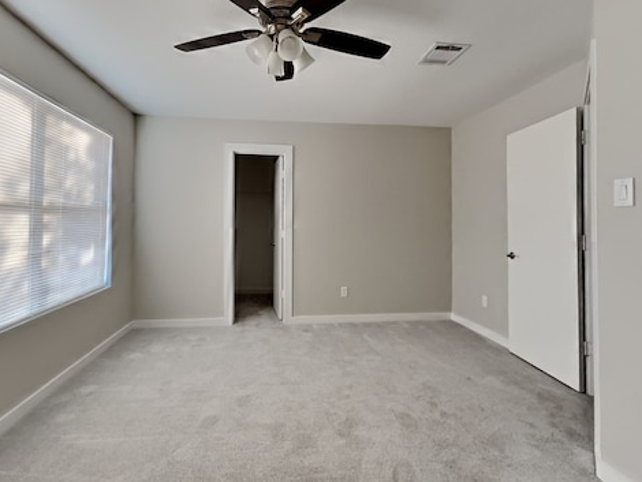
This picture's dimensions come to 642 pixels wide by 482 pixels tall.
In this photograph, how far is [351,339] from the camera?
3.65 metres

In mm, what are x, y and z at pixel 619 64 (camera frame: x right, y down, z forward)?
(1308, -781, 1573)

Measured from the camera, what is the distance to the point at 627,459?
161 centimetres

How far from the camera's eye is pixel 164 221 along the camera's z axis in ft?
12.7

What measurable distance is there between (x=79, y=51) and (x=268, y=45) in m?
1.54

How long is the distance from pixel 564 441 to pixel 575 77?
2.50 m

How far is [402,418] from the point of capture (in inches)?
86.4

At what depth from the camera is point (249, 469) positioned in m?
1.70

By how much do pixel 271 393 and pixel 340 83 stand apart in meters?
2.50

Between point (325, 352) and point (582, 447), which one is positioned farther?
point (325, 352)

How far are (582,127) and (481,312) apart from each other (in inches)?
81.4

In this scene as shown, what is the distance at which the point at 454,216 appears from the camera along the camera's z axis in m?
4.44

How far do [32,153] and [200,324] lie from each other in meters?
2.47

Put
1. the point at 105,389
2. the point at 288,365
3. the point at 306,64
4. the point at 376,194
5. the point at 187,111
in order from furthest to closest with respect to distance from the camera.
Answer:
the point at 376,194 → the point at 187,111 → the point at 288,365 → the point at 105,389 → the point at 306,64

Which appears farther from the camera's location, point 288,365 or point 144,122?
point 144,122

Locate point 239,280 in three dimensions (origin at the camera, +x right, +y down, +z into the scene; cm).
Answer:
(-148, 70, 622)

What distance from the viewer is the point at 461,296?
4.32 m

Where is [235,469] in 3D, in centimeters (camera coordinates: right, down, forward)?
(-41, 107, 170)

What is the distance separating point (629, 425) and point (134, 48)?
337 centimetres

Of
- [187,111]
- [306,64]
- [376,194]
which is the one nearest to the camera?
[306,64]

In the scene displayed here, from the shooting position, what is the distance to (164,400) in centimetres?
232

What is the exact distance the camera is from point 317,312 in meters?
4.22
